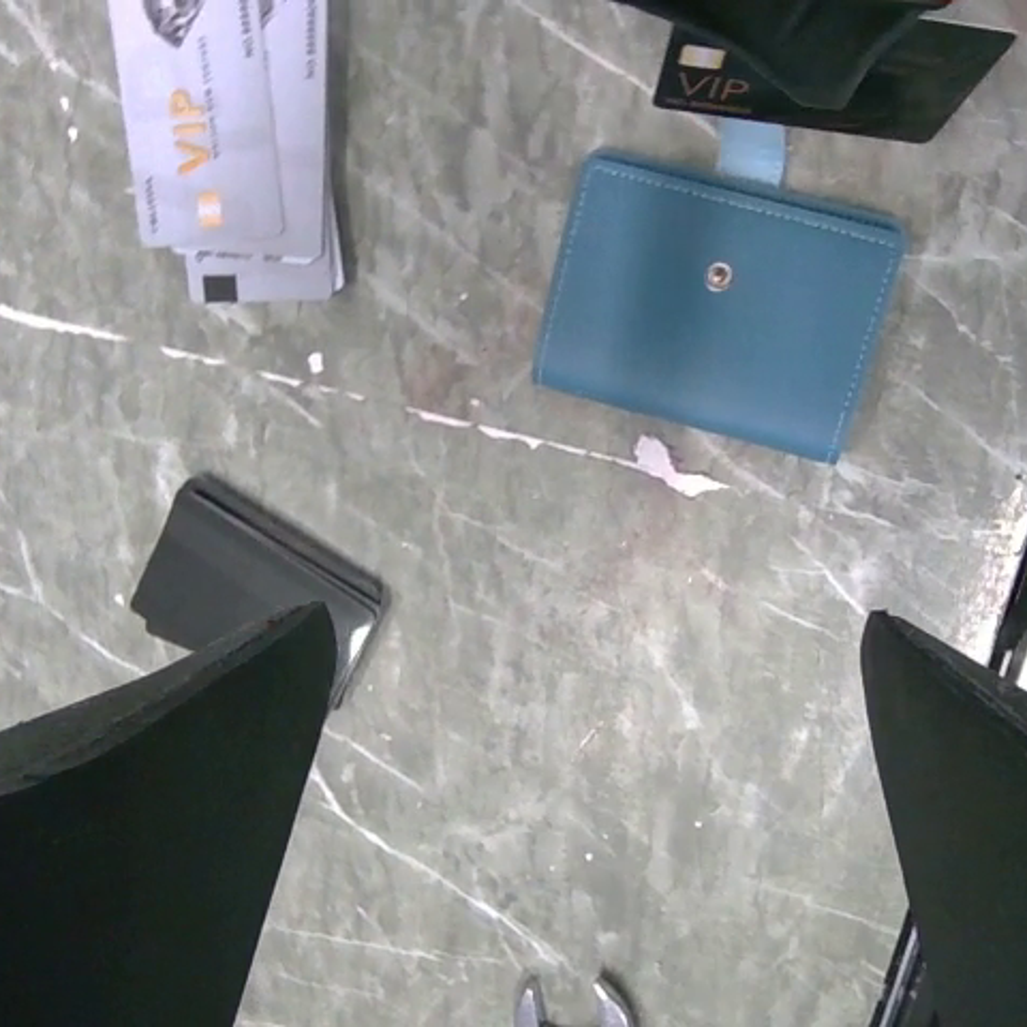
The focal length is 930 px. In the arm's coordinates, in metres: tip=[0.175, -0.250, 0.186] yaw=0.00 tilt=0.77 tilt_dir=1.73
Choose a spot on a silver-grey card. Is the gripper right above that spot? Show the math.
Silver-grey card: at (204, 129)
Spot straight below the gripper: (695, 506)
Gap right in the picture: about -0.166 m
Gap up in the picture: about 0.127 m
Picture right, in the arm's axes = (cos(yaw), sin(yaw)) = (cos(0.00), sin(0.00)) = (1.000, 0.000)
Picture up, in the arm's axes = (-sin(yaw), cos(yaw)) = (0.000, 1.000)
Move = gap right * picture right + gap up * picture up = -0.166 * (1.000, 0.000) + 0.127 * (0.000, 1.000) = (-0.166, 0.127) m
Target = tip + move = (0.175, -0.250) + (-0.166, 0.127) = (0.009, -0.123) m
Length of the move = sqrt((-0.166)^2 + 0.127^2) = 0.209 m
Lined up (within 0.02 m)? 0.209 >= 0.02, so no
